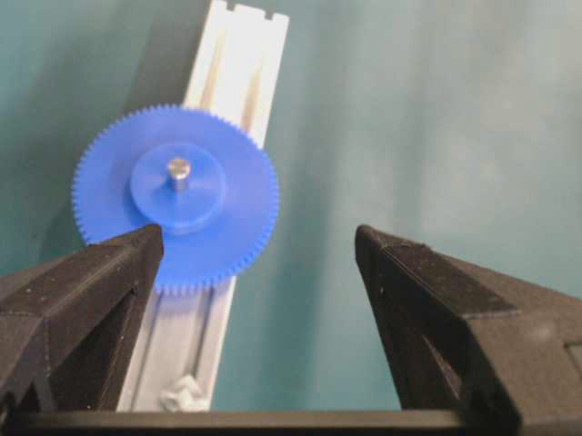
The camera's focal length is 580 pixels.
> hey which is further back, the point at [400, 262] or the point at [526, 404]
The point at [400, 262].
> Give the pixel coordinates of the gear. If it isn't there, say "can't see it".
[175, 212]
